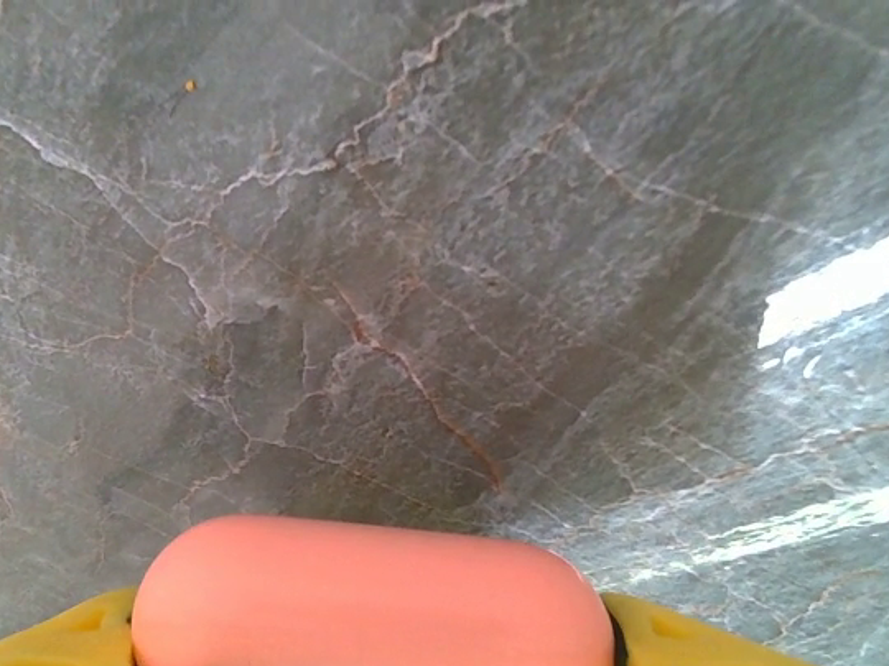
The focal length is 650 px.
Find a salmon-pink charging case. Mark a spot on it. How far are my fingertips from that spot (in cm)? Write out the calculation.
Where the fingertips would meet: pixel (391, 631), depth ≈ 9.3 cm
Salmon-pink charging case: pixel (303, 645), depth ≈ 6.7 cm
Forward = object depth - fingertip depth = 6.7 - 9.3 = -2.6 cm
Right of the fingertips ≈ -0.9 cm
Down from the fingertips ≈ -0.8 cm
Distance = √(forward² + right² + down²) = √((-2.6)² + (-0.9)² + (-0.8)²) = 2.9 cm
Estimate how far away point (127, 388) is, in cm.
11.2
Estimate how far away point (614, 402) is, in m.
0.090
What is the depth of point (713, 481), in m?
0.094
